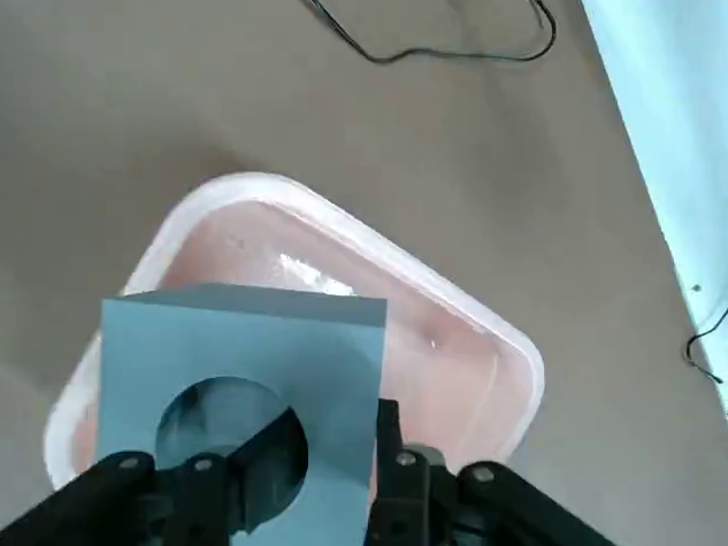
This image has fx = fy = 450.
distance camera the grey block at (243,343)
From the lens, the grey block at (243,343) is about 5.6 in away.

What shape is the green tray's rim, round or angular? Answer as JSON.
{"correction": "the tray is pink with a whitish rim, not green", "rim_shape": "angular with rounded corners"}

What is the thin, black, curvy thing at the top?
It looks like a cable or cord.

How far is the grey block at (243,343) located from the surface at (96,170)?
The Euclidean distance from the grey block at (243,343) to the surface at (96,170) measures 11.2 in.

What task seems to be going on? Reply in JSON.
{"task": "moving a held object into or out of a container"}

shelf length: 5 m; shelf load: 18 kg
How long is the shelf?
The shelf is 5 m long.

